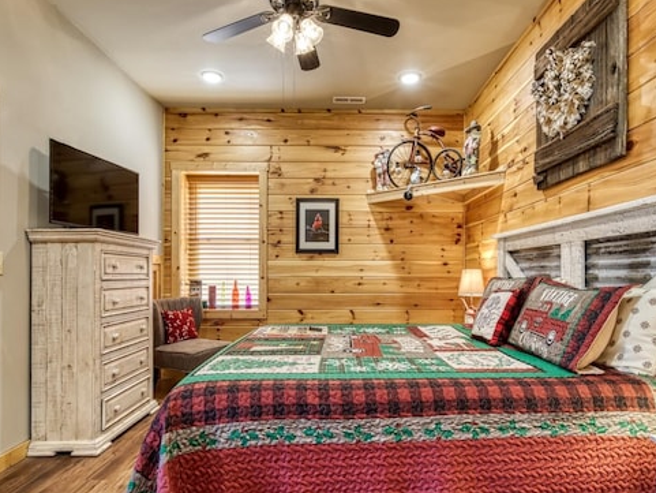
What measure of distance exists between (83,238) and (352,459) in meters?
2.03

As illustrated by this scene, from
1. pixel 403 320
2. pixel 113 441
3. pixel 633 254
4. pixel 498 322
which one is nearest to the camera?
pixel 633 254

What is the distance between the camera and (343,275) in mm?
4255

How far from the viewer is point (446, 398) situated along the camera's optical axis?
1385mm

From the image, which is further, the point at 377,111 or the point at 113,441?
the point at 377,111

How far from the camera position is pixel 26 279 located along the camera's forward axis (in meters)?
2.35

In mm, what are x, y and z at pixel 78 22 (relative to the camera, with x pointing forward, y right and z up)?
(2827, -1750, 1563)

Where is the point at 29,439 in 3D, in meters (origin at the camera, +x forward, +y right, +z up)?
(2.31, -1.79, -1.15)

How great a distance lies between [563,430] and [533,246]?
153 centimetres

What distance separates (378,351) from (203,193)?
3.25 meters

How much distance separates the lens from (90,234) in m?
2.40

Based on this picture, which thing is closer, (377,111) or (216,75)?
(216,75)

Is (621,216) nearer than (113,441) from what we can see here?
Yes

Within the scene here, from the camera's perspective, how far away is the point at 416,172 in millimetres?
3869

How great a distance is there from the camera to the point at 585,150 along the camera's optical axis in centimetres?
218

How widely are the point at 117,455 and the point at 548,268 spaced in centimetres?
288

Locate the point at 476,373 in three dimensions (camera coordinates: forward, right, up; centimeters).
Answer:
(153, 58, -50)

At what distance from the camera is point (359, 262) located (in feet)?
14.0

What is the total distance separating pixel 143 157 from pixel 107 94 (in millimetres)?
704

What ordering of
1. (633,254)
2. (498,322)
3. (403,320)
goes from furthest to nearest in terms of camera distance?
(403,320), (498,322), (633,254)

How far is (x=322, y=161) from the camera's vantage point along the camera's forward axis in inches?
170

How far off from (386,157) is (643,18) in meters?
2.37

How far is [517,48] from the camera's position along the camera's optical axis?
310cm
